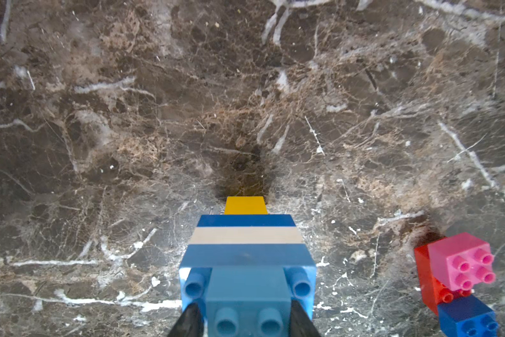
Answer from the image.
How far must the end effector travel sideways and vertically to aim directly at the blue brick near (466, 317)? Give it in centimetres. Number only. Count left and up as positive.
-19.1, -8.5

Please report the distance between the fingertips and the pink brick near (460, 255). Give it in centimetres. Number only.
18.1

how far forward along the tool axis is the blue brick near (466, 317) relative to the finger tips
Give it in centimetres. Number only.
5.8

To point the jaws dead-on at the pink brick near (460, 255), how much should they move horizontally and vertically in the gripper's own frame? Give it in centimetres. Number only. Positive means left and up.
-16.7, -2.7

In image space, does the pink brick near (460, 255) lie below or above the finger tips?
above

